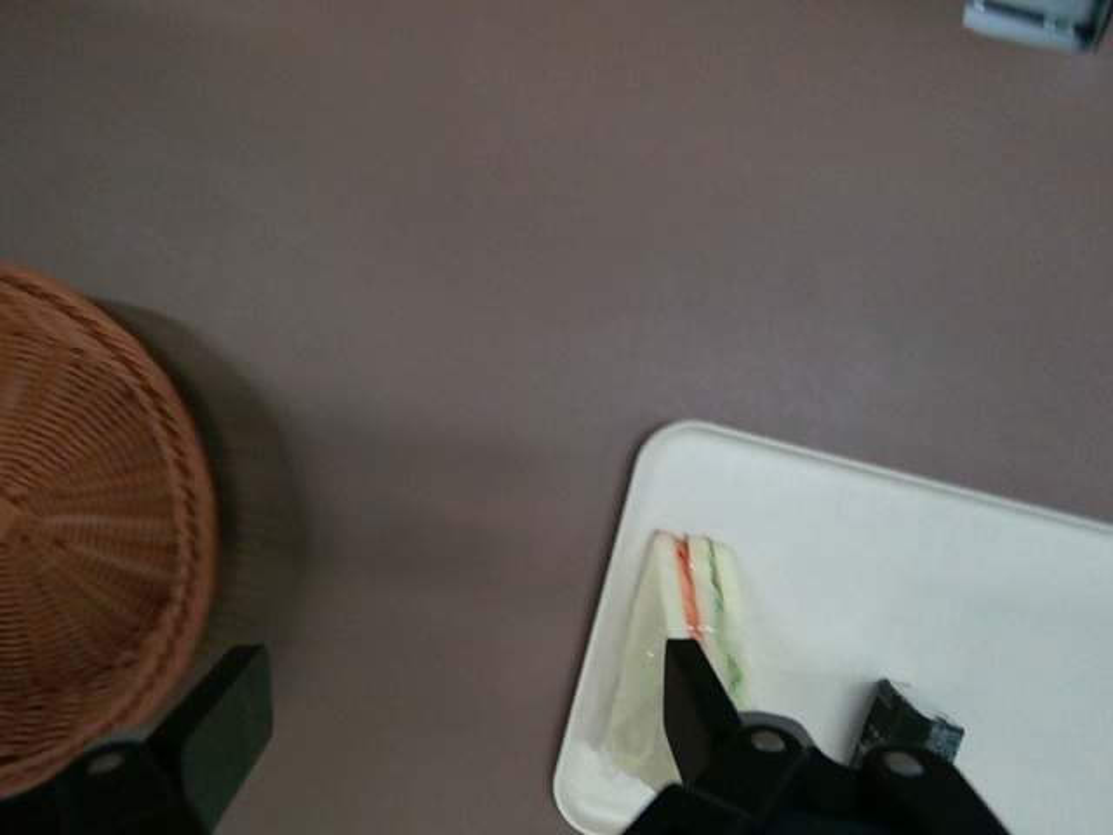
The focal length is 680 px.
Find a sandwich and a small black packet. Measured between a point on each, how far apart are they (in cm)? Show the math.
Sandwich: pixel (691, 601), depth ≈ 41.1 cm
Small black packet: pixel (908, 721), depth ≈ 38.2 cm
Gap across the image ≈ 13.4 cm
Depth gap = 41.1 − 38.2 = 2.9 cm
Total distance = √(gap across the image² + depth gap²) = √(13.4² + 2.9²) = 13.7 cm
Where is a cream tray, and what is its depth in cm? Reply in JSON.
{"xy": [905, 576], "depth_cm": 41.5}
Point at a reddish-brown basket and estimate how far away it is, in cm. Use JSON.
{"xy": [87, 541], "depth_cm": 40.1}
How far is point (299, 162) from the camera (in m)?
0.41
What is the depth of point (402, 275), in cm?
40.8
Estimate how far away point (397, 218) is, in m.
0.41
